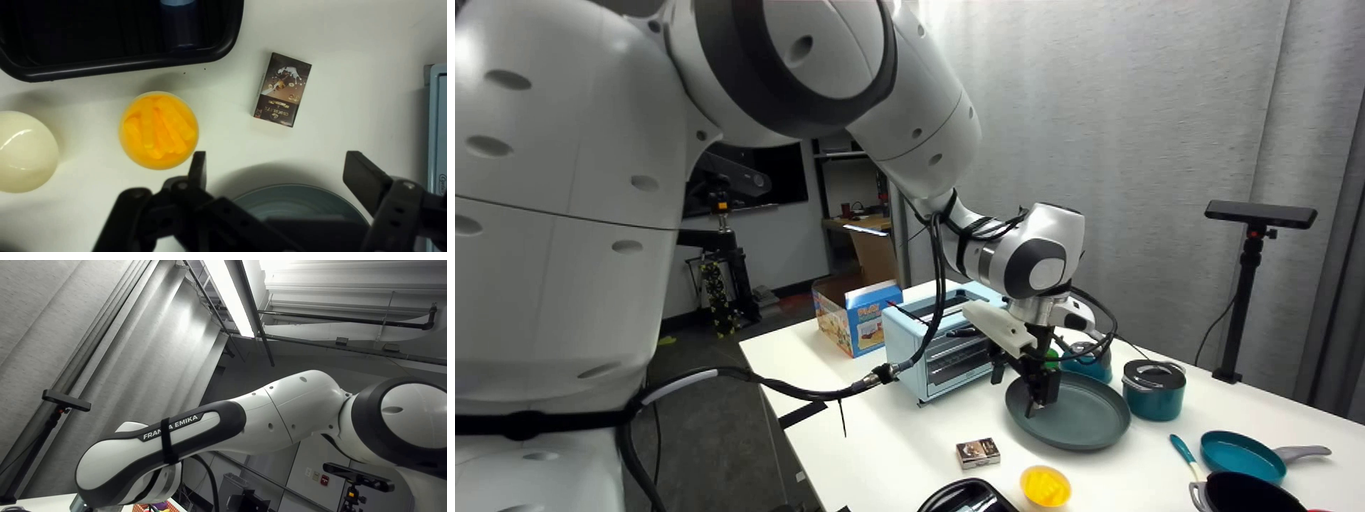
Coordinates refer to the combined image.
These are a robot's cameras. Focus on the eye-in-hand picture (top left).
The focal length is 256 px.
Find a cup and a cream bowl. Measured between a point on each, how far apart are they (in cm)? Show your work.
Cup: at (159, 131), depth ≈ 25.6 cm
Cream bowl: at (24, 154), depth ≈ 27.0 cm
Offset in the image plane ≈ 14.7 cm
Depth offset = 27.0 - 25.6 = 1.4 cm
Straight-line distance = √(offset in the image plane² + depth offset²) = √(14.7² + 1.4²) = 14.8 cm
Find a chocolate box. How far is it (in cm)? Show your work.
Pixel: (283, 91)
Edge pixels: (271, 122), (291, 58)
Apparent span = √((291 - 271)² + (122 - 58)²) = 67 px
Physical span ≈ 7.5 cm
Depth = focal length · physical span / apparent span = 256 · 7.5 / 67 = 28.7 cm
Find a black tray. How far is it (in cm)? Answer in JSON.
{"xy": [139, 59], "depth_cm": 25.2}
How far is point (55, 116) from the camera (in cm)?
28.4
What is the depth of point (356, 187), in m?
0.146
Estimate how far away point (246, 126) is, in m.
0.316
